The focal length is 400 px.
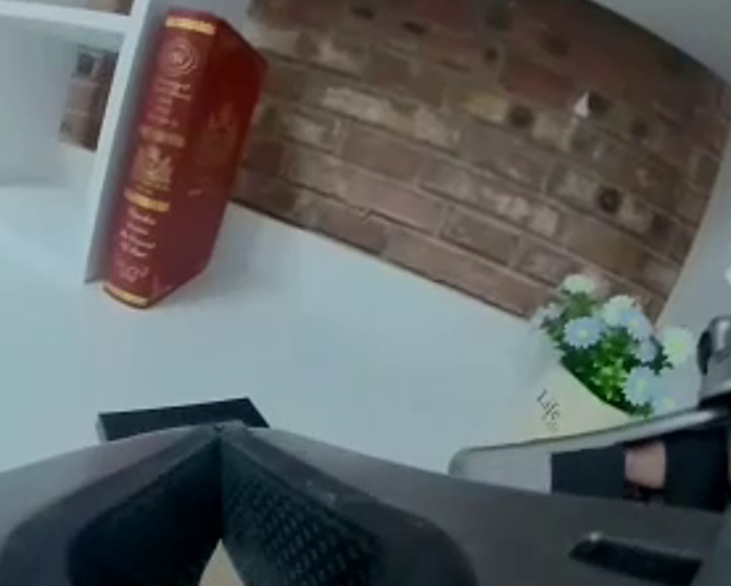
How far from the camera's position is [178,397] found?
26.3cm

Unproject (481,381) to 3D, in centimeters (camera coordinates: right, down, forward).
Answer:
(14.6, 10.9, 52.4)

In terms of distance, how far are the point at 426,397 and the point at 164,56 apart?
405 mm

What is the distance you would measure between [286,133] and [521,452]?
1.732 ft

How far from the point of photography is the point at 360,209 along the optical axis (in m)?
0.593

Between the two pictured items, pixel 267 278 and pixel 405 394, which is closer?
pixel 405 394

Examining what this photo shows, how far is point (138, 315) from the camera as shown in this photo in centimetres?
32.0

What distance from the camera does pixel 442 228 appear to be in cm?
60.1

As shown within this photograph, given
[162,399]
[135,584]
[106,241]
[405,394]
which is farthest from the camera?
[405,394]

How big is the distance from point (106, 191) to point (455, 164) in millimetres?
462

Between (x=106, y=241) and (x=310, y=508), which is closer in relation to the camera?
(x=310, y=508)

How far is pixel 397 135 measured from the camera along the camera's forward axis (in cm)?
56.0

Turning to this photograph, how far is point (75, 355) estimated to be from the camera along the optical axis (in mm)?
238

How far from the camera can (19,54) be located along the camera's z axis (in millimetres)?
324

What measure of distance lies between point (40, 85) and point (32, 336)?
42.6cm

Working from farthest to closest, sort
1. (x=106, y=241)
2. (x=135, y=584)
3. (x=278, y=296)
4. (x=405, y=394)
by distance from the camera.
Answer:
(x=278, y=296) > (x=405, y=394) > (x=106, y=241) > (x=135, y=584)

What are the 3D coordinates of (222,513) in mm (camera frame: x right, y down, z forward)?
(-34, 61, 98)

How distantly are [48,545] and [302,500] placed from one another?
45 millimetres

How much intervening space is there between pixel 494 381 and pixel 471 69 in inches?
16.24

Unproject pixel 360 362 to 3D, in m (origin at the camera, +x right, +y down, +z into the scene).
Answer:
(-0.004, 0.074, 0.438)

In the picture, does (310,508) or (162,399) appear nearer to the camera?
(310,508)

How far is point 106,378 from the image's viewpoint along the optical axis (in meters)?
0.238

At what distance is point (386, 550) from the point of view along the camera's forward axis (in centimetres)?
5.9
